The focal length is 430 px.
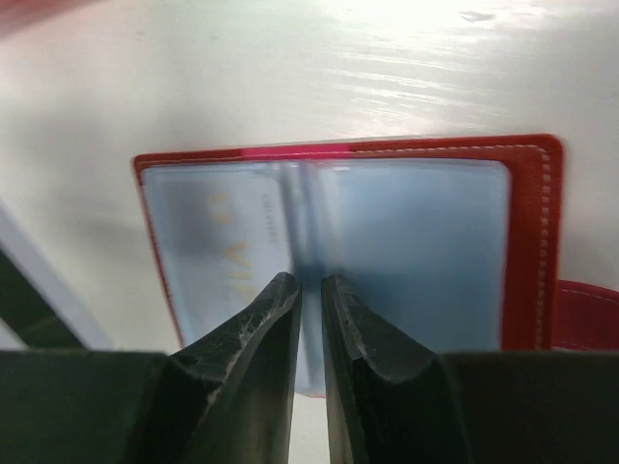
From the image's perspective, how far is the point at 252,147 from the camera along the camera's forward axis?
0.154 meters

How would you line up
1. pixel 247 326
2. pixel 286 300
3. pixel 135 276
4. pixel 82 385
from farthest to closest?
pixel 135 276
pixel 286 300
pixel 247 326
pixel 82 385

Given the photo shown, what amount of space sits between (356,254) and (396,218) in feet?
0.065

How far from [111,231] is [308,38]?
0.143 meters

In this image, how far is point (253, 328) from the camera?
0.090 m

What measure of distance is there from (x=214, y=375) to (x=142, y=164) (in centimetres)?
16.3

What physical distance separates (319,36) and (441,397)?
0.120 meters

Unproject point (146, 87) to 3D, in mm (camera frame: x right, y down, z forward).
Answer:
(-65, -57, 169)

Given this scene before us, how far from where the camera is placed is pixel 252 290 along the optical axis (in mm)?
172

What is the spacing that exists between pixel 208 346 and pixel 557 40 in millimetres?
106

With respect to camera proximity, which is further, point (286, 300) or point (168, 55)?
point (168, 55)

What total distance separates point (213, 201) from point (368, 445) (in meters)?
0.120

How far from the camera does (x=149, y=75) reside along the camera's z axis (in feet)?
0.545

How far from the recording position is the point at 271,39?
136 mm

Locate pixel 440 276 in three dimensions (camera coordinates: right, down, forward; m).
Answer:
(0.041, 0.014, 0.131)

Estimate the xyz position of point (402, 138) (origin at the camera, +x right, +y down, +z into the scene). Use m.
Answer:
(0.028, -0.028, 0.127)

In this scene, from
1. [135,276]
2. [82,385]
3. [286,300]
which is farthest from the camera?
[135,276]

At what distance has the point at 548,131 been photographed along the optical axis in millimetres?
108

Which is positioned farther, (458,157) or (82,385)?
(458,157)

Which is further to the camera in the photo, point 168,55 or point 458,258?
point 168,55

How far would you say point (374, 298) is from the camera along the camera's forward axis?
0.144 m

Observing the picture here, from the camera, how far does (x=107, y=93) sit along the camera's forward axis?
0.594 ft

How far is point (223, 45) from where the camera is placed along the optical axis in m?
0.145
